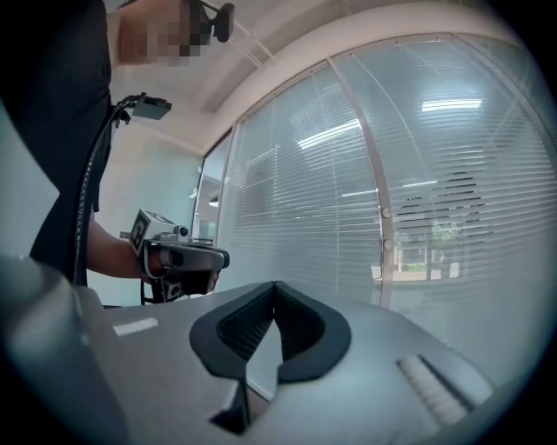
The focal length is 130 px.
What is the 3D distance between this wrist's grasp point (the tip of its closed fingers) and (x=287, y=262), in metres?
0.444

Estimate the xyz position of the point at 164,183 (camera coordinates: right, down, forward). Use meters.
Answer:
(-1.309, -0.409, 1.201)

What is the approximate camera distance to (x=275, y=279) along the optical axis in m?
0.553

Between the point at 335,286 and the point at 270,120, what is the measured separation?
3.249ft

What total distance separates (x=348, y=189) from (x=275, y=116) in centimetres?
70.1

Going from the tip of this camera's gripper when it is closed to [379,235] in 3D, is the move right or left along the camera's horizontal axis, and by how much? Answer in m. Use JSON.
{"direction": "right", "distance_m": 0.306}

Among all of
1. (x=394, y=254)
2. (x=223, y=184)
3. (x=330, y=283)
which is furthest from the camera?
(x=223, y=184)

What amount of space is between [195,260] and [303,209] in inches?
17.02

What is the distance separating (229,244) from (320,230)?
592 millimetres

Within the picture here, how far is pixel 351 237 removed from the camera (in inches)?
15.42

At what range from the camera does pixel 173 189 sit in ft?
4.198

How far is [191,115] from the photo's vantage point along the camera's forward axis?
57.65 inches

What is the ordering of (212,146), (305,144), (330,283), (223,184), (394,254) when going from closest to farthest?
(394,254) < (330,283) < (305,144) < (223,184) < (212,146)

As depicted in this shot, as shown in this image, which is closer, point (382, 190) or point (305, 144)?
point (382, 190)

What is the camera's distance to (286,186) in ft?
1.947

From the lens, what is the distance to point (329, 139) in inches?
19.03

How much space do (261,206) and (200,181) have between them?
129.5 centimetres

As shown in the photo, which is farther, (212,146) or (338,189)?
(212,146)

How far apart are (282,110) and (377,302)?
3.452 ft

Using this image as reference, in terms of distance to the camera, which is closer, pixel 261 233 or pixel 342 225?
pixel 342 225

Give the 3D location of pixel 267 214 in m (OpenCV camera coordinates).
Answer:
(-0.052, -0.025, 0.640)

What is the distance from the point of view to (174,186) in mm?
1287

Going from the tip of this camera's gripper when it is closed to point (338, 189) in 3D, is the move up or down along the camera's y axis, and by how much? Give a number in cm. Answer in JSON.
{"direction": "up", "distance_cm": 16.3}

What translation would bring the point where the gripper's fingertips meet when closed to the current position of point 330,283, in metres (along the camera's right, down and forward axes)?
(0.186, 0.168, 0.300)

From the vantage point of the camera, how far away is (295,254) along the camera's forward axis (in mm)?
514

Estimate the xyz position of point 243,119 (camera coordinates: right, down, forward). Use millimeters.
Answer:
(-319, -915, 1010)

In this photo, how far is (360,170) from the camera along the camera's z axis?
0.393 metres
